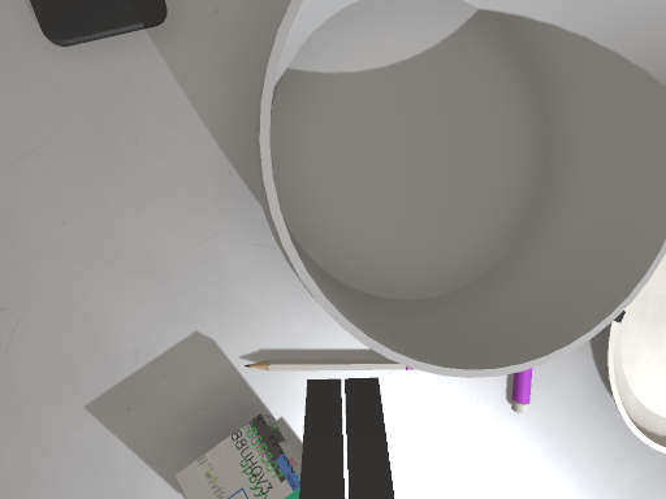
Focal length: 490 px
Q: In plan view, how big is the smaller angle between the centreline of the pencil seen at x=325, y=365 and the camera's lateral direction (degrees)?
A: 5
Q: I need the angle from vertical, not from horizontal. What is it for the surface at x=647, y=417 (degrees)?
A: 65
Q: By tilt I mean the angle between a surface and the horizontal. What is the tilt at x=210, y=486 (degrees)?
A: 36
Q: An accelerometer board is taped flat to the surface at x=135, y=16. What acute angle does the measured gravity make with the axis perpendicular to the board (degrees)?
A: 1
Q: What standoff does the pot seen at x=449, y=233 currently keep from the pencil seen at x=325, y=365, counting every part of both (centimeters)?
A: 3.8
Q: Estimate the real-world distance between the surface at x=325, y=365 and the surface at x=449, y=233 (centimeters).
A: 12.9
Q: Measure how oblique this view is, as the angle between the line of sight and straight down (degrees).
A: 17
